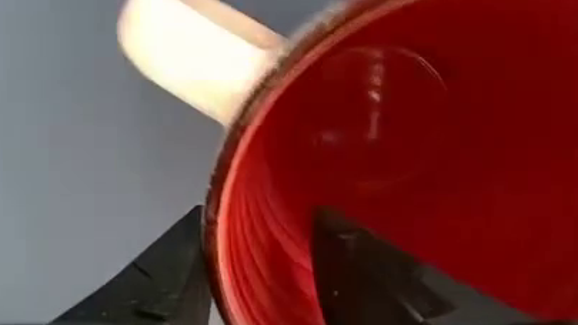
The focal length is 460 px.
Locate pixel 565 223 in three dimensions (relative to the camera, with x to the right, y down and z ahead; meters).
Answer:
(0.066, 0.015, 0.121)

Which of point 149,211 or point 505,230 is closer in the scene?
point 505,230

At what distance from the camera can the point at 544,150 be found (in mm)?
124

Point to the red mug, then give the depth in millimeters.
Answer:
(460, 168), 141 millimeters

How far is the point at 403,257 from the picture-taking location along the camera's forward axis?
0.083m

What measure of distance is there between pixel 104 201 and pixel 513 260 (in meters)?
0.152

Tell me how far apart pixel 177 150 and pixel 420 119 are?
9.3 centimetres

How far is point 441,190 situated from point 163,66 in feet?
0.300

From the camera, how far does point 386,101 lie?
0.144m

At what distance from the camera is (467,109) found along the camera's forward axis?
0.453 ft

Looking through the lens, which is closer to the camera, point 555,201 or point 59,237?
point 555,201

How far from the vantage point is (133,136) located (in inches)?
7.22

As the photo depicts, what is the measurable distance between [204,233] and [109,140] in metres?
0.118

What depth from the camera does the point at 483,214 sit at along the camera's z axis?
0.436 ft

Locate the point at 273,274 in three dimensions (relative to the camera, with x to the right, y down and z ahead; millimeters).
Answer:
(-4, 25, 107)

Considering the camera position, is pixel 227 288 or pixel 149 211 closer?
pixel 227 288

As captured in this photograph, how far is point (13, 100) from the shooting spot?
0.590 ft

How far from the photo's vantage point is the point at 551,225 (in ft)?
0.403
